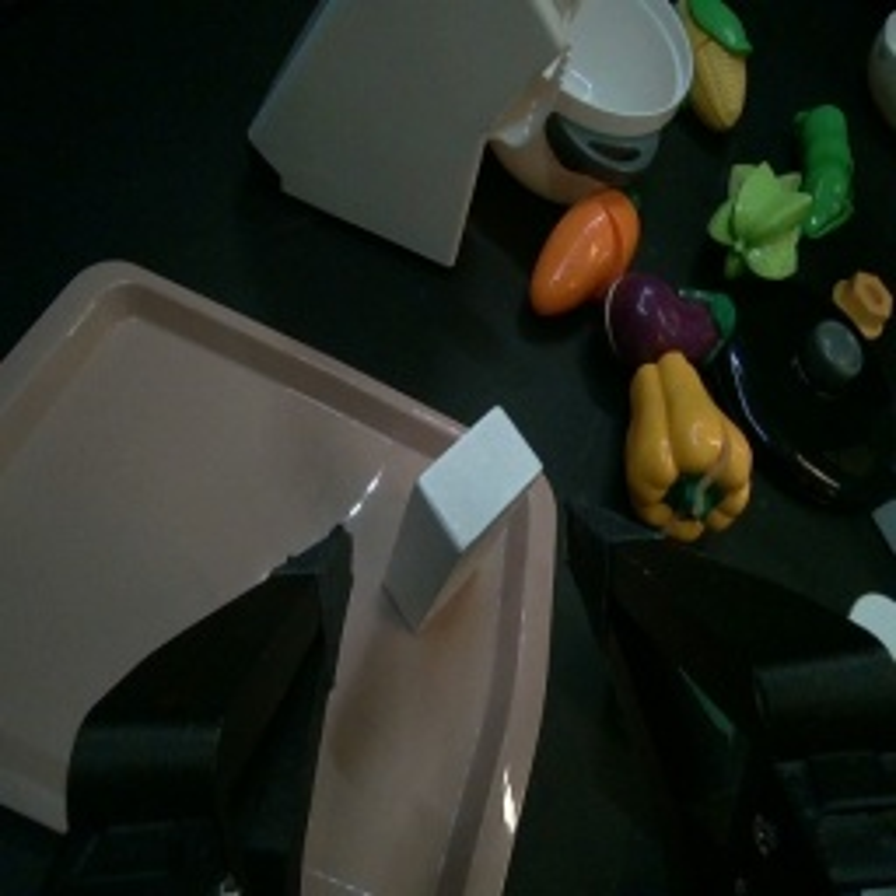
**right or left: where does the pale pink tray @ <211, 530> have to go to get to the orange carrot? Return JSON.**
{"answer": "right"}

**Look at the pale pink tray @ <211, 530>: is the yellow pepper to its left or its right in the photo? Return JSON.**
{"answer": "right"}

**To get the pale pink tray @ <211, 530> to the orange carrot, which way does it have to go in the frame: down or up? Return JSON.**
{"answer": "up"}

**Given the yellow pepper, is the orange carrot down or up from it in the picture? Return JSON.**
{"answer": "up"}

